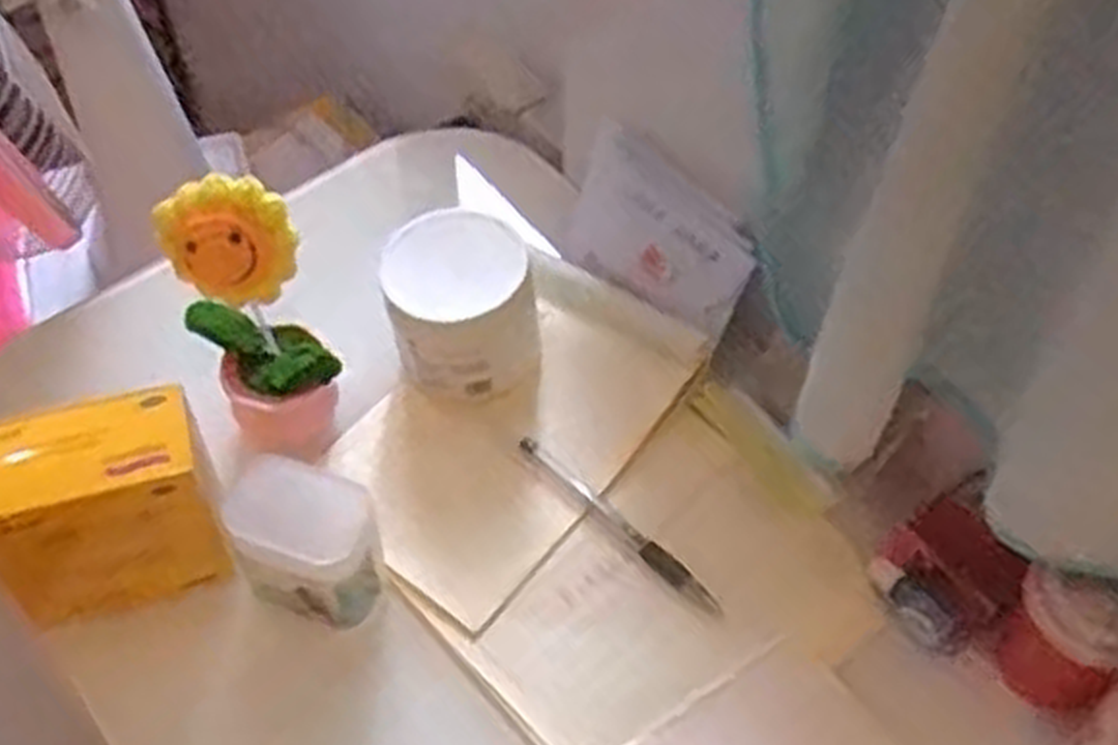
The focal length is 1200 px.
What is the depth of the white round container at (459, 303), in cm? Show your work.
Edge pixels: (459, 207), (459, 398)
Physical size across the line of sight ≈ 9.7 cm
Apparent size = 398 - 207 = 191 px
Depth = focal length · physical size / apparent size = 1200 · 9.7 / 191 = 60.9 cm
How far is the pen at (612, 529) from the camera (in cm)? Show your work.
Edge pixels: (519, 444), (720, 612)
Physical size across the line of sight ≈ 13.0 cm
Apparent size = √((720 - 519)² + (612 - 444)²) = 262 px
Depth = focal length · physical size / apparent size = 1200 · 13.0 / 262 = 59.5 cm
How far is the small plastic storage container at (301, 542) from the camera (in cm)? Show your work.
Edge pixels: (303, 463), (303, 615)
Physical size across the line of sight ≈ 6.9 cm
Apparent size = 615 - 463 = 152 px
Depth = focal length · physical size / apparent size = 1200 · 6.9 / 152 = 54.5 cm
